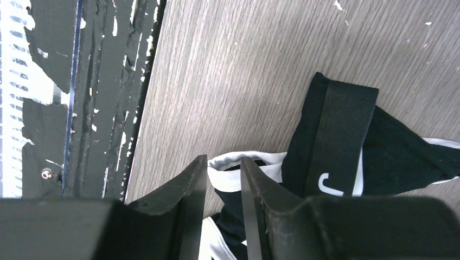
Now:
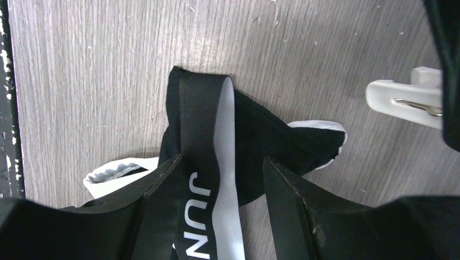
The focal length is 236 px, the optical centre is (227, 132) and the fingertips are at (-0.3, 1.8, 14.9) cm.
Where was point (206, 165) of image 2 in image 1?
[340, 169]
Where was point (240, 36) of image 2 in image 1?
[386, 53]
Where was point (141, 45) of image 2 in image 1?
[287, 49]
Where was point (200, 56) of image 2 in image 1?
[342, 66]
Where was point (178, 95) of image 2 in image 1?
[322, 100]
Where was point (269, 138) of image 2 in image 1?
[394, 150]
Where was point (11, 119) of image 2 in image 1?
[138, 100]
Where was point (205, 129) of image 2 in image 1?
[349, 135]
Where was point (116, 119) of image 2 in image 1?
[242, 113]
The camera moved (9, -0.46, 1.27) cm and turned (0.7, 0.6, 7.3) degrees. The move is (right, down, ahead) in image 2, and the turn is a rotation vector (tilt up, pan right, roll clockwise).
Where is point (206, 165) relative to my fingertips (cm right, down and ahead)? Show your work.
Match in image 1: (340, 169)
Lens distortion: small
With the camera's turn undone = (340, 169) rotated by (-0.7, -0.6, -7.3) degrees = (341, 157)
Shift in x = 341 − 206 = 135 px
Pixels from centre = 341 − 227 = 114 px
Depth = (focal length × move right − pixels from centre × move ahead) ÷ shift = (236 × 9 − 114 × 1.27) ÷ 135 = (2124 − 144.78) ÷ 135 = 1979.22 ÷ 135 = 14.7 cm
Right of the camera = (x − centre x) × depth ÷ focal length = (206 − 227) × 14.7 ÷ 236 = -1.3 cm
Down from the camera = (y − centre y) × depth ÷ focal length = (165 − 132) × 14.7 ÷ 236 = 2.1 cm
From the fingertips = (right, down, depth) − fingertips = (-1.3, 2.1, 14.7) − (-0.3, 1.8, 14.9) = (-1.0, 0.3, -0.2) cm
Between the fingers? yes
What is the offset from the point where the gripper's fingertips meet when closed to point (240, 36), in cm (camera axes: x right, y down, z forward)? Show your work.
Match in image 1: (386, 53)
Lens distortion: small
With the camera's turn undone = (386, 53) rotated by (-0.7, -0.6, -7.3) degrees = (371, 38)
Shift in x = 371 − 240 = 131 px
Pixels from centre = 371 − 227 = 144 px
Depth = (focal length × move right − pixels from centre × move ahead) ÷ shift = (236 × 9 − 144 × 1.27) ÷ 131 = (2124 − 182.88) ÷ 131 = 1941.12 ÷ 131 = 14.8 cm
Right of the camera = (x − centre x) × depth ÷ focal length = (240 − 227) × 14.8 ÷ 236 = 0.8 cm
Down from the camera = (y − centre y) × depth ÷ focal length = (36 − 132) × 14.8 ÷ 236 = -6.0 cm
From the fingertips = (right, down, depth) − fingertips = (0.8, -6.0, 14.8) − (-0.3, 1.8, 14.9) = (1.1, -7.8, -0.1) cm
Between the fingers? no
